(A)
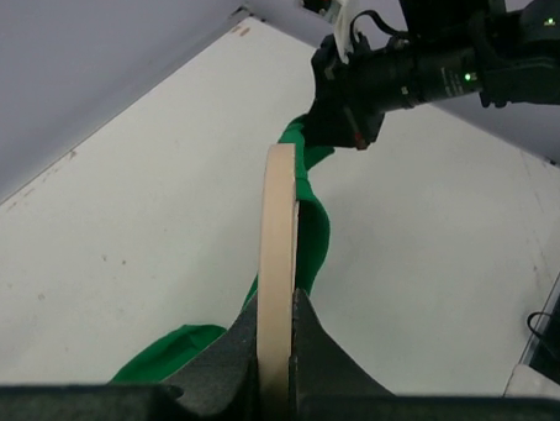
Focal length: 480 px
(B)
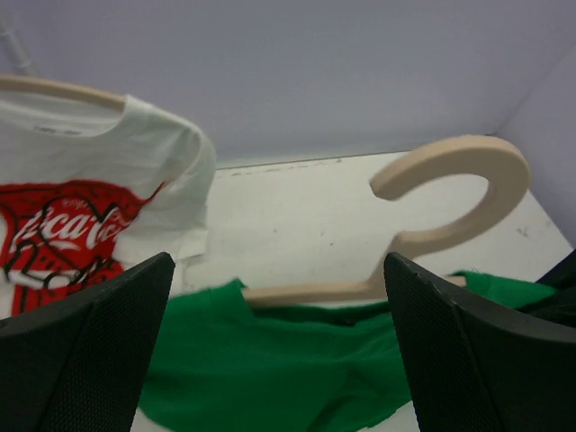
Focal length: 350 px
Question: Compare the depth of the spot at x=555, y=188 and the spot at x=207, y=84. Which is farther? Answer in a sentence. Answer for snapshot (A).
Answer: Given the spot at x=555, y=188 and the spot at x=207, y=84, the farther one from the lens is the spot at x=207, y=84.

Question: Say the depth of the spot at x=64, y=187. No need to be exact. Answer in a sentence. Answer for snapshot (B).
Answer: Looking through the camera, the spot at x=64, y=187 is about 19 inches away.

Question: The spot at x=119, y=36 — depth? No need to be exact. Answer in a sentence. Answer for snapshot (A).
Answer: The z-distance from the camera to the spot at x=119, y=36 is 31 inches.

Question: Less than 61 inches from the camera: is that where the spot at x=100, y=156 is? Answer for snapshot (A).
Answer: Yes

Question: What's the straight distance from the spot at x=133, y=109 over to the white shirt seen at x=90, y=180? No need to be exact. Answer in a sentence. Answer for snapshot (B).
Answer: The direct distance between the spot at x=133, y=109 and the white shirt seen at x=90, y=180 works out to 7 inches.

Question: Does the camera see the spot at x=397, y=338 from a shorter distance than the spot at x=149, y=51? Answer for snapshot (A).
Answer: Yes

